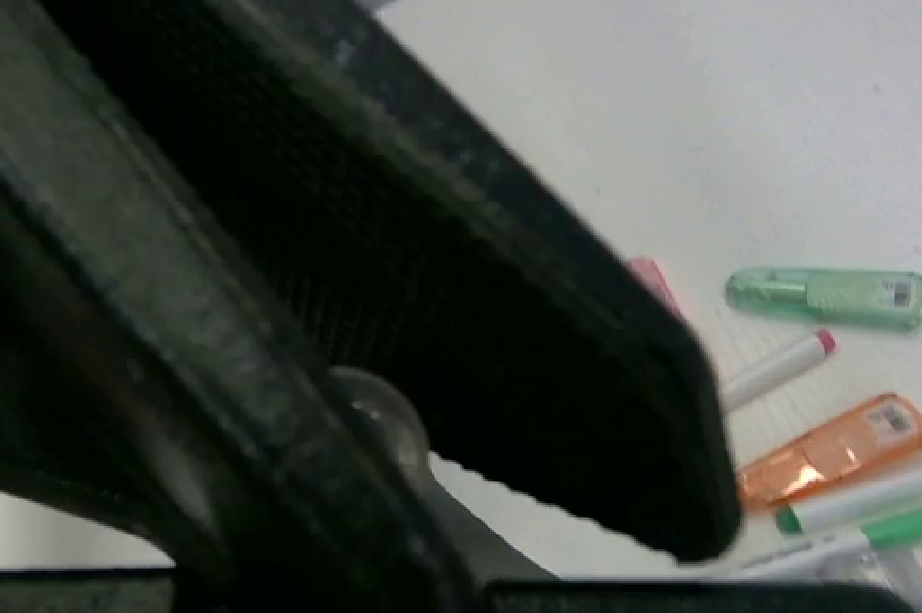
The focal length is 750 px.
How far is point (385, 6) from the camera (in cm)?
61.5
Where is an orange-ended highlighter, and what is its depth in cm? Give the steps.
Pixel: (877, 434)
Edge pixels: (819, 428), (845, 483)
Size in pixels = √((845 − 819)² + (483 − 428)²) = 61 px
Actual size ≈ 2.5 cm
Depth = focal length × actual size / size in pixels = 750 × 2.5 / 61 = 30.7 cm
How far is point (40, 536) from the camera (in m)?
0.532
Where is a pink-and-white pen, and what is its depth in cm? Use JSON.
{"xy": [797, 358], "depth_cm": 35.5}
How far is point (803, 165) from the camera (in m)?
0.401
